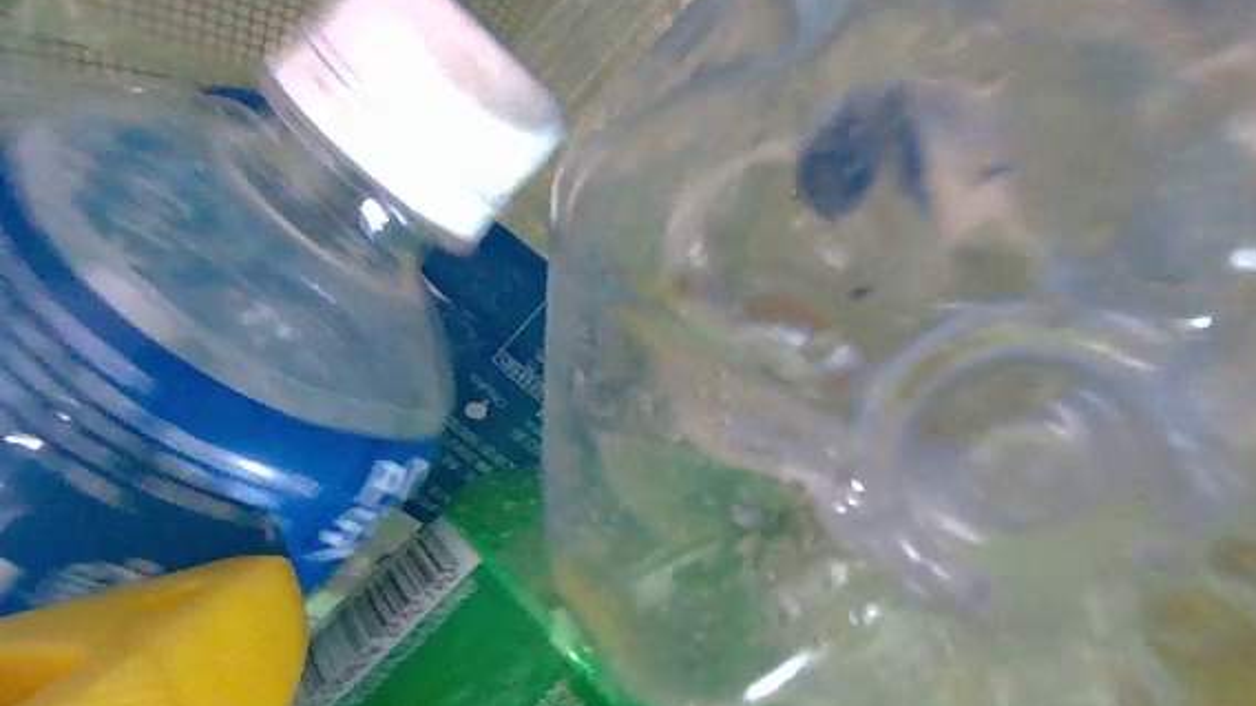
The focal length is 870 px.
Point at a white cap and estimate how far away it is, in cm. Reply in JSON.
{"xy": [410, 87], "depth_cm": 9.0}
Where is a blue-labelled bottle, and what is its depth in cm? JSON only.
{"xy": [228, 379], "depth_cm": 8.5}
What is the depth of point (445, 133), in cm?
9.1
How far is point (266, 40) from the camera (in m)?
0.197
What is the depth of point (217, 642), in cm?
7.9
